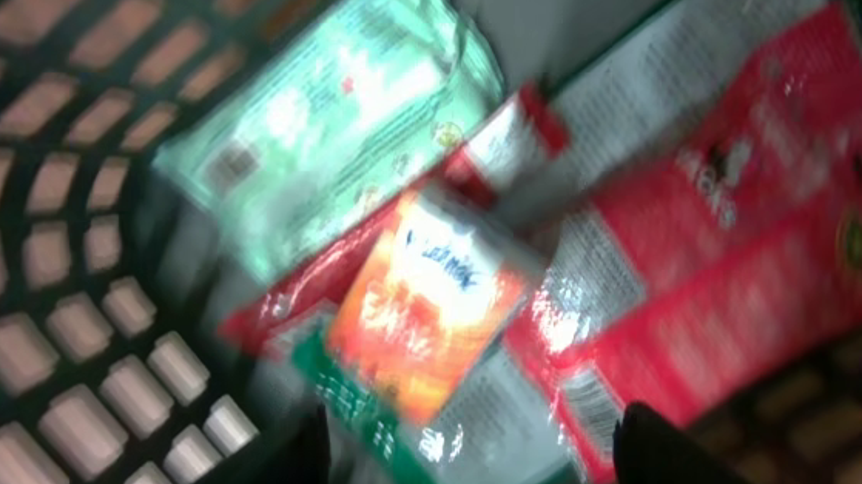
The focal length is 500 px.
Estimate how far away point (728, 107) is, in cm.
17.3
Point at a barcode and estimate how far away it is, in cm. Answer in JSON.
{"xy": [592, 404], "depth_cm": 18.5}
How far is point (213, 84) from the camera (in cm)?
18.5
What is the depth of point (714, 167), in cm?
16.6
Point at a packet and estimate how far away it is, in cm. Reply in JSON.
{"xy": [373, 94], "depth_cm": 18.5}
